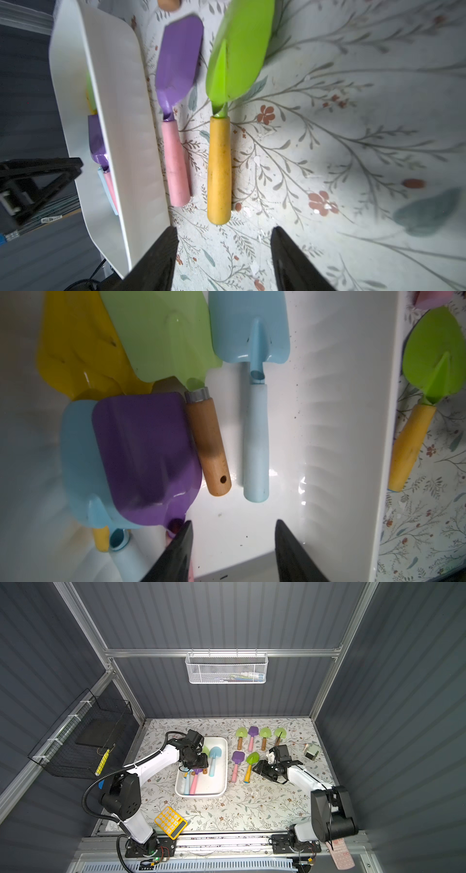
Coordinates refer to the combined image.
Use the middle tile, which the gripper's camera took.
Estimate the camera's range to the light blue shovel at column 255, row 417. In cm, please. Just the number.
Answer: 13.2
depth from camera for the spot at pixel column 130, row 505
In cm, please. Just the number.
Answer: 10.6
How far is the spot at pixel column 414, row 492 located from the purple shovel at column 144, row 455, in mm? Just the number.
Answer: 365
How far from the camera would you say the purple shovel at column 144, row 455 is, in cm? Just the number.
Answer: 10.7
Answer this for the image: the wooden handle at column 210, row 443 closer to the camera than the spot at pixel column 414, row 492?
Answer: Yes
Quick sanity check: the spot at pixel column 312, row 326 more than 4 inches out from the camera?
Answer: Yes
